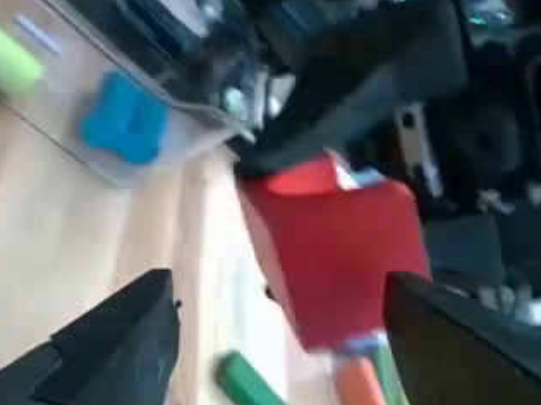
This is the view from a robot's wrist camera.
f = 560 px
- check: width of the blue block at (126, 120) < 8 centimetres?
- yes
